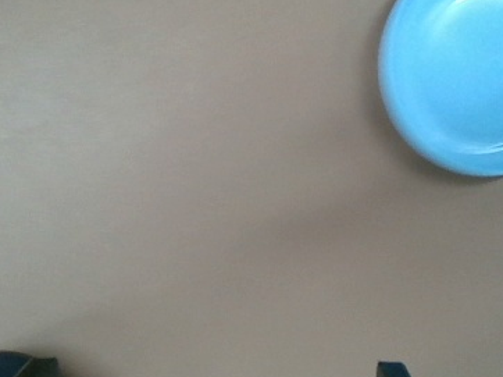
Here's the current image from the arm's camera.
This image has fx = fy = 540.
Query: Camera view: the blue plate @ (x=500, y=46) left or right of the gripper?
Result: right
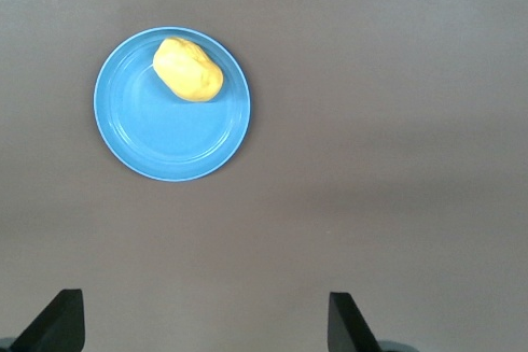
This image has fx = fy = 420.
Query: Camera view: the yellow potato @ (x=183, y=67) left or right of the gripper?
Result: left
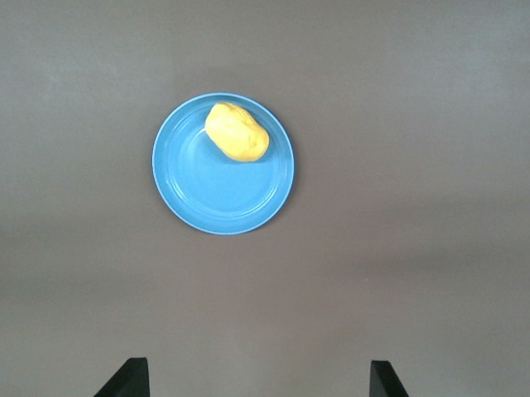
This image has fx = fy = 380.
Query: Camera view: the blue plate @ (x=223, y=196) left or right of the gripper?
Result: left
